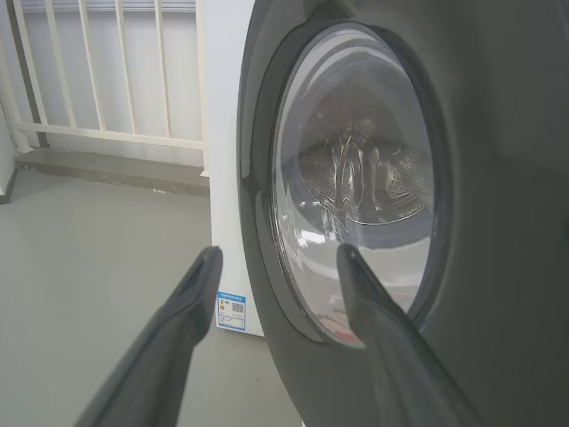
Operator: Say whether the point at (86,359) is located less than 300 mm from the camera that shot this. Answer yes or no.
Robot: no
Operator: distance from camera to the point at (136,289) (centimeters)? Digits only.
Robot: 71.2
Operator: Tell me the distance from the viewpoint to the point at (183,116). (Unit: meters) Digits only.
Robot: 1.143
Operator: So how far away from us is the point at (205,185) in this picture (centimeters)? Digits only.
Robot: 116.8
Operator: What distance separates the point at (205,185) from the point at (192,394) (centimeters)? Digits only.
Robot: 80.7
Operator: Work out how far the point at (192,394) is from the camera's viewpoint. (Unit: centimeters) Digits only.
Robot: 51.3
